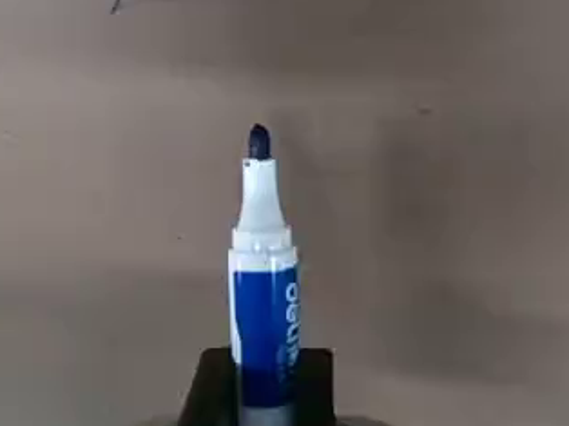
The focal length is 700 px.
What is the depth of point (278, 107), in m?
0.18
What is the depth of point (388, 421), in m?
0.19
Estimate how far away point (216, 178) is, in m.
0.19
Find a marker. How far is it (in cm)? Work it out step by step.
Pixel: (261, 258)
Edge pixels: (232, 345), (298, 345)
Apparent size = 298 - 232 = 66 px
Actual size: about 1.3 cm
Distance = focal length * actual size / apparent size = 700 * 1.3 / 66 = 13.8 cm
